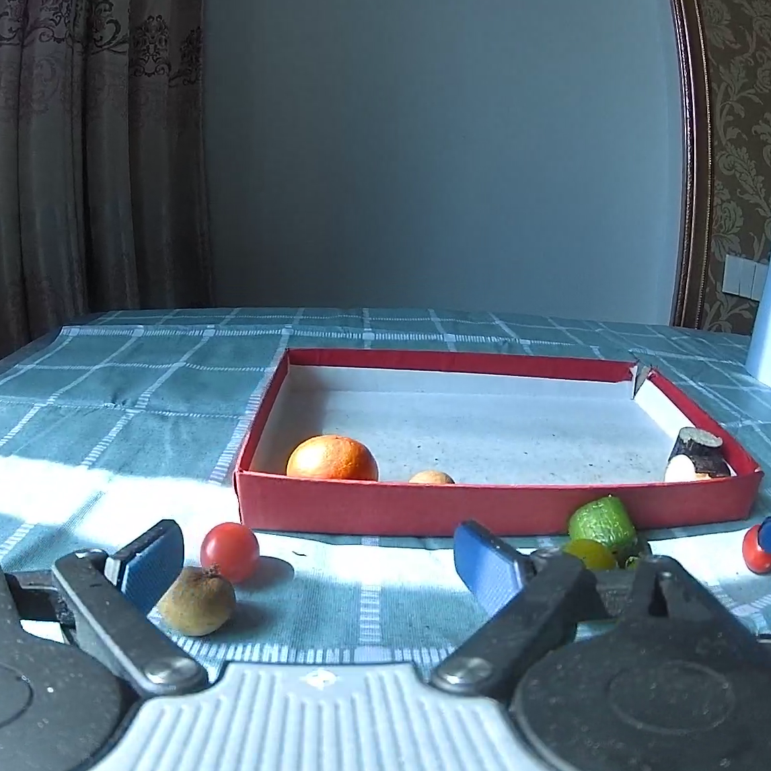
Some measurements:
Give me the depth of the orange at pixel x=319, y=455. Give it in cm. No need to be exact. Leave out the unit.
=> 24
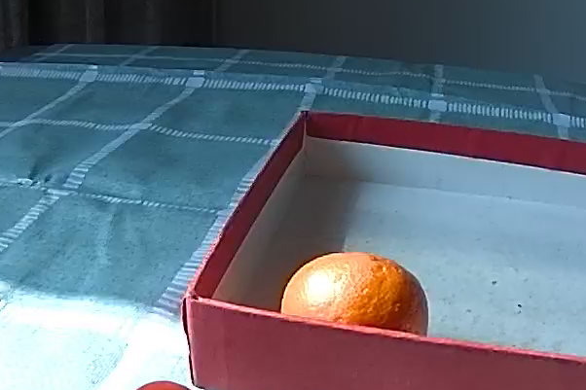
Give me the depth of the orange. Give it in cm. No need to be exact. Leave out the unit.
=> 21
